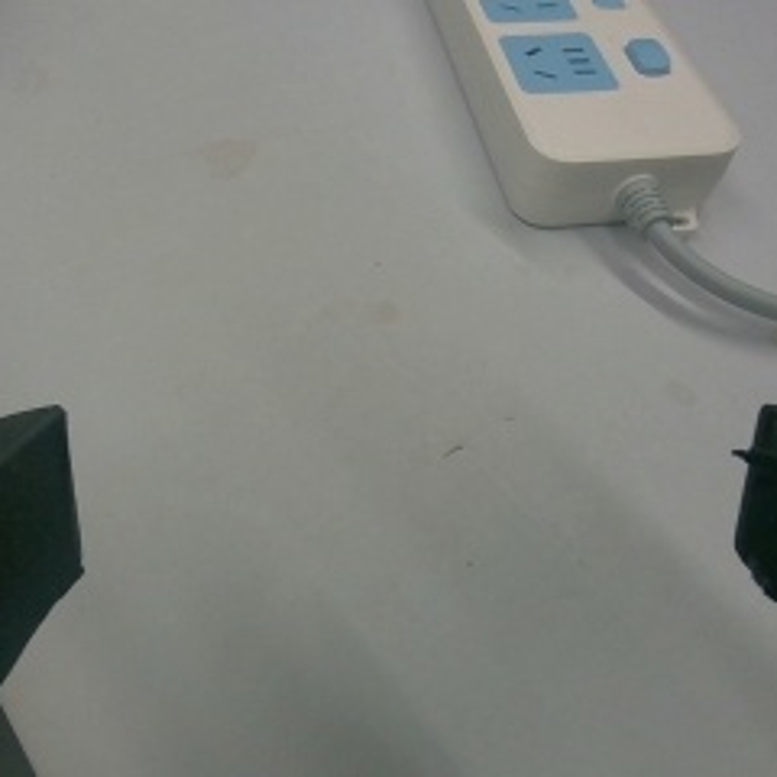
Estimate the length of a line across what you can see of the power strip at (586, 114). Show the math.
Physical span: about 8.2 cm
Endpoints: (474, 114), (726, 114)
Span in the image = 726 - 474 = 252 px
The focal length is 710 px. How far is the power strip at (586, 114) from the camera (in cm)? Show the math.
Distance = focal length * physical span / span in the image = 710 * 8.2 / 252 = 23.1 cm
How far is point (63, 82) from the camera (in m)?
0.27
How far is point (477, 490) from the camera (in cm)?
18.4
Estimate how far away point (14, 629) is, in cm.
7.8
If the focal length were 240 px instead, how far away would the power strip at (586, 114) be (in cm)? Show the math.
Distance = focal length * physical span / span in the image = 240 * 8.2 / 252 = 7.8 cm
